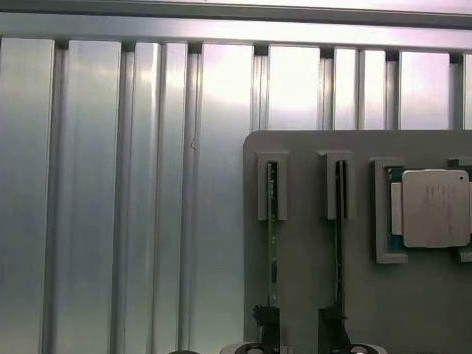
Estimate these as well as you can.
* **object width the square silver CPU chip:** 3.7cm
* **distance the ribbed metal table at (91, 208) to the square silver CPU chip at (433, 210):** 19.5cm
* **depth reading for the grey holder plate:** 22.6cm
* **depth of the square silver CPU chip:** 21.5cm
